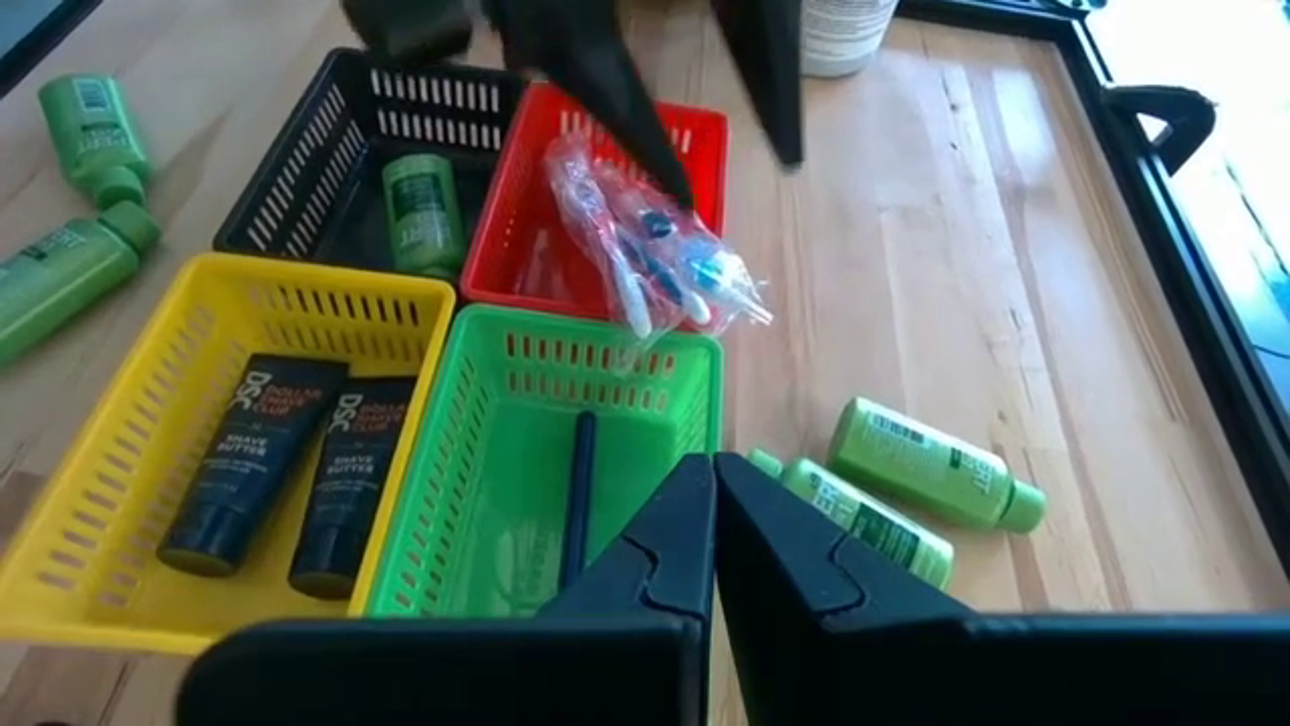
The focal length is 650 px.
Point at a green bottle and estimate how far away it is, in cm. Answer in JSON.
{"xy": [893, 454], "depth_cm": 30.2}
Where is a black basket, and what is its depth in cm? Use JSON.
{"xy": [377, 111], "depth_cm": 38.4}
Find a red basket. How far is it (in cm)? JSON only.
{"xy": [521, 214], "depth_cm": 35.3}
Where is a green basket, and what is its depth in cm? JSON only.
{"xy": [527, 370], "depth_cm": 30.1}
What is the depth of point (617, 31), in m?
0.19
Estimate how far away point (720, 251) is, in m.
0.26
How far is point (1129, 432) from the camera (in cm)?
35.2
